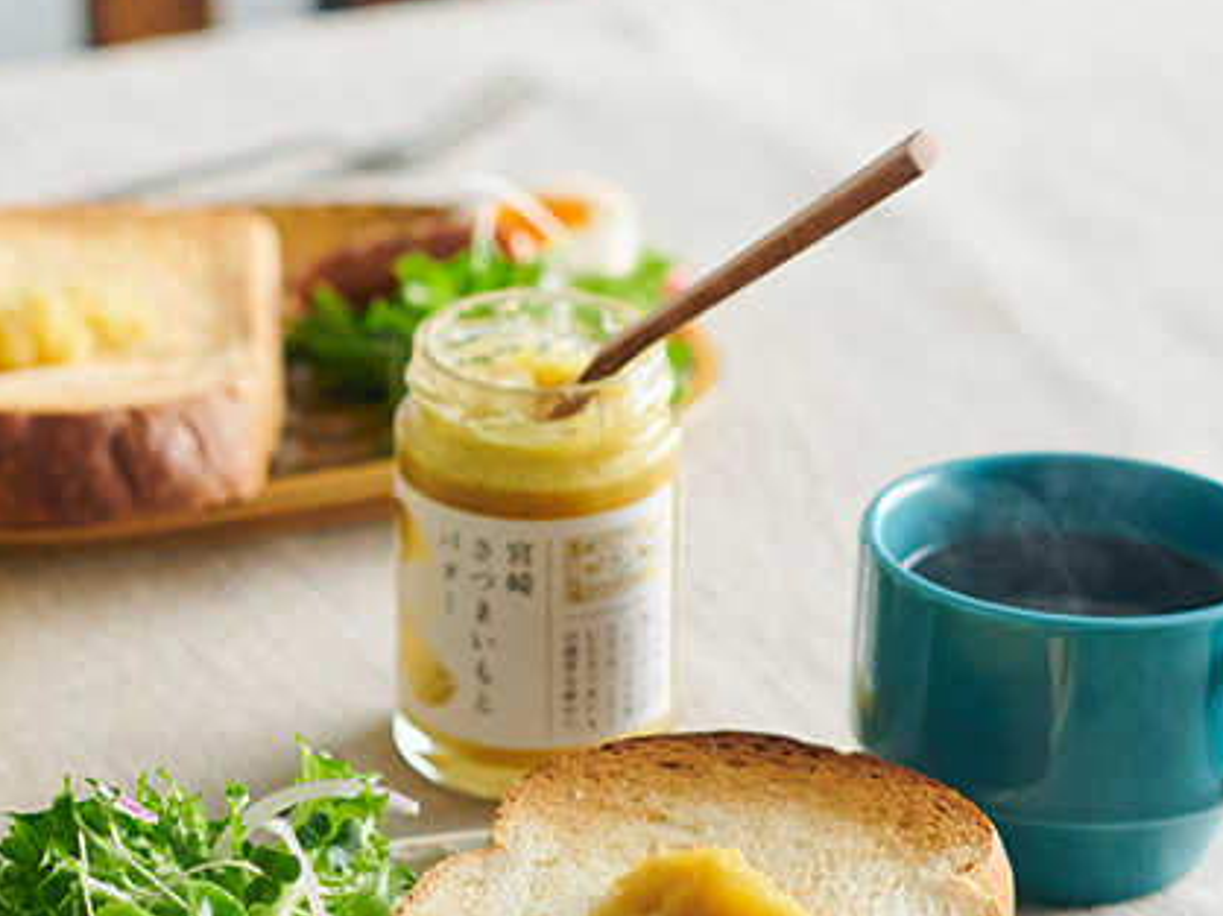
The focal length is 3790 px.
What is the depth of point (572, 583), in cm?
76.4
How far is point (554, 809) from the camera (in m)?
0.730
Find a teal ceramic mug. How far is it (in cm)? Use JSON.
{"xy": [1095, 659], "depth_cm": 72.4}
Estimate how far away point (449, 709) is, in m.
0.786
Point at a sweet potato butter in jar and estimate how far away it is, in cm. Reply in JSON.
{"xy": [531, 537], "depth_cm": 75.9}
